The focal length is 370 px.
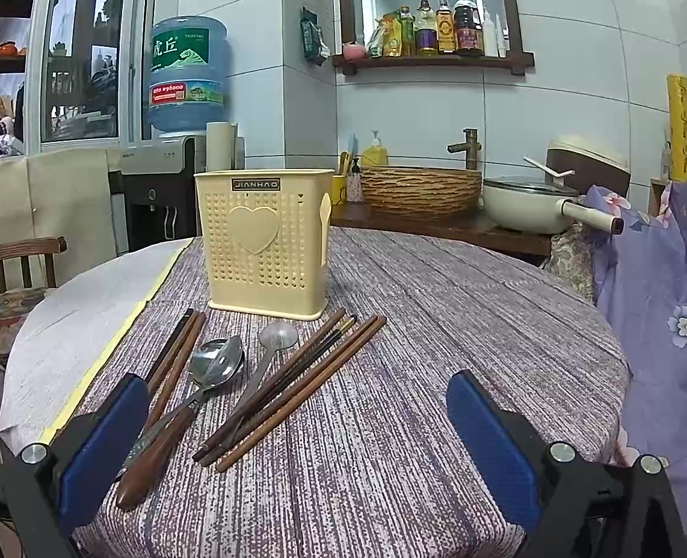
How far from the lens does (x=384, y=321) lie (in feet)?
1.262

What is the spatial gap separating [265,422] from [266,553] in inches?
3.96

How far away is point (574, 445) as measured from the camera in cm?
19.9

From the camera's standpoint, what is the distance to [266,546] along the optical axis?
13.9 cm

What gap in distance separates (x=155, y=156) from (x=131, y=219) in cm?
26.1

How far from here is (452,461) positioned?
200 millimetres

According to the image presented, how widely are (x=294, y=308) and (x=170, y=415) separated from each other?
194 millimetres

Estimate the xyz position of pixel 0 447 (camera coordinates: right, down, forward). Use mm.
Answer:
(-254, 134, 167)

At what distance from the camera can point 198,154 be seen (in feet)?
3.122

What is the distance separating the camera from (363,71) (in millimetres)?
1311

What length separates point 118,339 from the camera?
12.49 inches

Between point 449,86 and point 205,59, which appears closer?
point 205,59

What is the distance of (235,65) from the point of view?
1.069m

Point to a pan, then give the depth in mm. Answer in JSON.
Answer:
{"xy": [529, 205], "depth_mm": 818}

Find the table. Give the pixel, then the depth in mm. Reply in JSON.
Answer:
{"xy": [415, 452], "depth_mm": 209}

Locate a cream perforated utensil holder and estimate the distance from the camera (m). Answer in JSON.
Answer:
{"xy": [266, 245], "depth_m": 0.371}

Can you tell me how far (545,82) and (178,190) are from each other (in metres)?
1.307

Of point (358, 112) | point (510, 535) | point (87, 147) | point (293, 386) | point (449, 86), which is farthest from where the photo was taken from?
point (358, 112)

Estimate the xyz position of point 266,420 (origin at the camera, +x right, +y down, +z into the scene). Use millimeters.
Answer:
(-50, 96, 234)

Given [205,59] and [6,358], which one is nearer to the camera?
[6,358]
